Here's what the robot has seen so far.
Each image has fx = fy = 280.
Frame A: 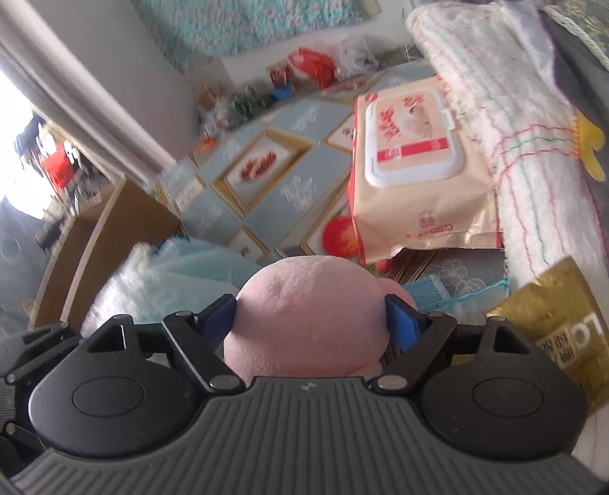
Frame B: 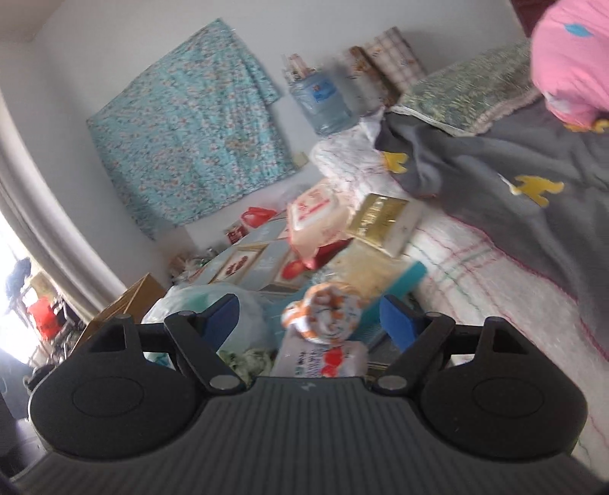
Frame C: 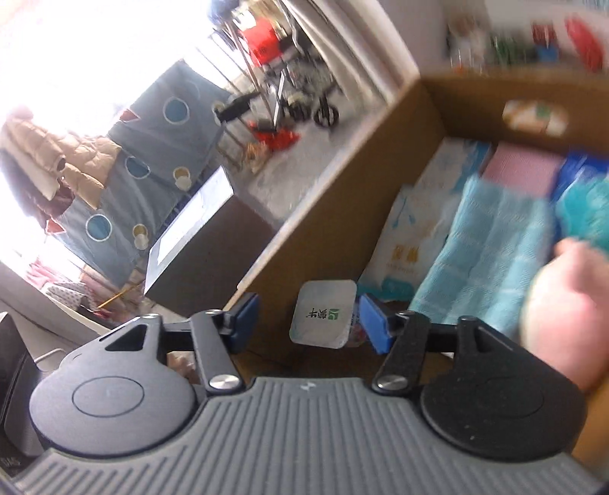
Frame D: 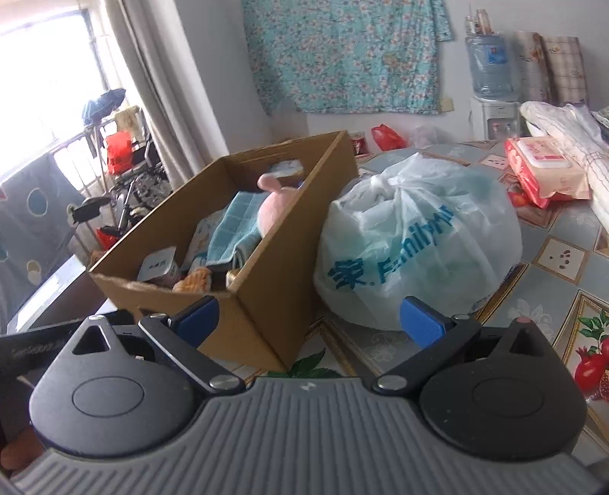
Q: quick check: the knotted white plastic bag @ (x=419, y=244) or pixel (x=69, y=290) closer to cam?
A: Going with the knotted white plastic bag @ (x=419, y=244).
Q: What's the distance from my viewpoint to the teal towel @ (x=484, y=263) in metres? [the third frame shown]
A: It's 0.206 m away.
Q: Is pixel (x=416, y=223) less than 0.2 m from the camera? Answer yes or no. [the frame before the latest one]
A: no
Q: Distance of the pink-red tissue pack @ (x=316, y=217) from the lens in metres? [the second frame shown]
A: The depth is 0.439 m.
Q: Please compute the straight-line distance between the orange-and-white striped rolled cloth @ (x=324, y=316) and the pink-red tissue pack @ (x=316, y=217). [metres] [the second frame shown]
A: roughly 0.239 m
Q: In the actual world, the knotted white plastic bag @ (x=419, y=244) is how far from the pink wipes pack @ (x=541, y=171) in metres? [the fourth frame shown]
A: roughly 0.288 m
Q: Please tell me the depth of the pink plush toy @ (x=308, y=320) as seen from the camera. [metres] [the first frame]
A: Somewhere near 0.112 m.
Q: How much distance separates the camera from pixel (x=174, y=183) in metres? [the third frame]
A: Depth: 2.040 m.
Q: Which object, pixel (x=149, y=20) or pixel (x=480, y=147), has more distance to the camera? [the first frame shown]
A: pixel (x=149, y=20)
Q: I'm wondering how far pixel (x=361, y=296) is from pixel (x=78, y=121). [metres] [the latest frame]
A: About 2.831 m, straight-line.
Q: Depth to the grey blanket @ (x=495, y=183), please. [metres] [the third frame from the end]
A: The grey blanket @ (x=495, y=183) sits about 0.261 m away.
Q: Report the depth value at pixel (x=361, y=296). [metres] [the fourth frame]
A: It's about 0.236 m away.
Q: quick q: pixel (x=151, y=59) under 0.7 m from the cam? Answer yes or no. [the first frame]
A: no
